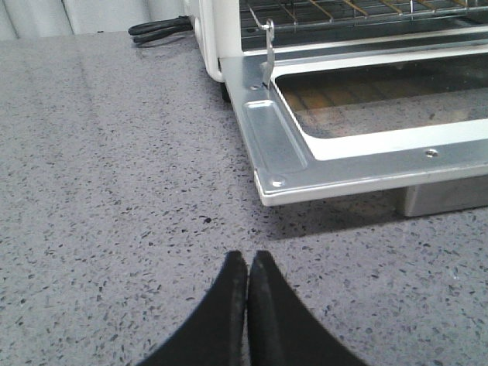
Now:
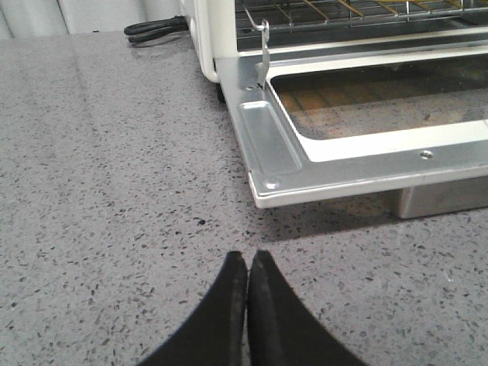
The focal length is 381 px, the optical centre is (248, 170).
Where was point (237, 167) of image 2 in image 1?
[242, 166]
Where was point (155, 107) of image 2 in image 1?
[160, 106]
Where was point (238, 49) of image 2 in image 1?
[243, 49]
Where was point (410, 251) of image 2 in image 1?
[415, 249]
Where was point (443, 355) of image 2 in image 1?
[449, 352]
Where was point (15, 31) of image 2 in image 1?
[20, 31]
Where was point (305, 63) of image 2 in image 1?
[309, 62]
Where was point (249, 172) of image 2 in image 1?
[255, 170]
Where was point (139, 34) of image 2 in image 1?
[144, 34]
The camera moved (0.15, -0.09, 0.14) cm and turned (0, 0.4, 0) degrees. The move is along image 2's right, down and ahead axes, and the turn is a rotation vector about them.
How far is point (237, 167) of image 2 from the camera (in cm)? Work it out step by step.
In image 1: (242, 166)
Lens distortion: small
With the camera's turn undone = (242, 166) rotated by (0, -0.4, 0) degrees = (239, 166)
Disparity in x = 239 − 237 = 2 px, too small to triangulate
Depth by eye ≈ 23.9 cm
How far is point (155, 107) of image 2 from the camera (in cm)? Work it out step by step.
In image 1: (160, 106)
Lens distortion: small
With the camera's turn undone = (160, 106) rotated by (0, -0.4, 0) degrees = (157, 106)
Disparity in x = 157 − 155 = 2 px, too small to triangulate
Depth by eye ≈ 32.4 cm
